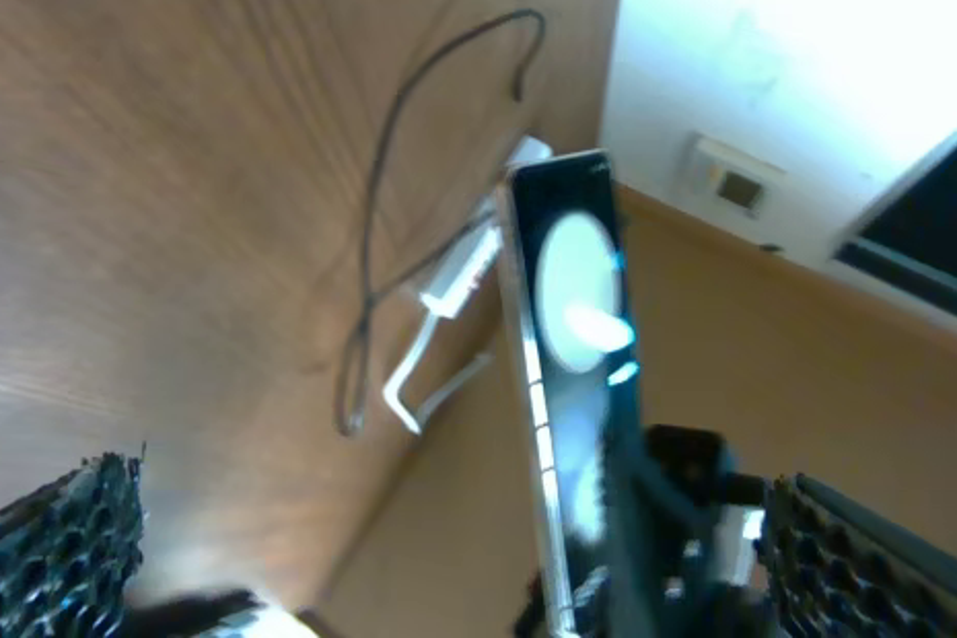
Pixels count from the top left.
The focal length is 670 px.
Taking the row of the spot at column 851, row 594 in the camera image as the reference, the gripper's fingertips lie above it.
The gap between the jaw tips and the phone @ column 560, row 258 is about 141 millimeters.
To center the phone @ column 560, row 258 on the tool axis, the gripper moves 33 millimeters right and 24 millimeters down.
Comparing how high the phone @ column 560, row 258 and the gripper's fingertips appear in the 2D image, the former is higher.
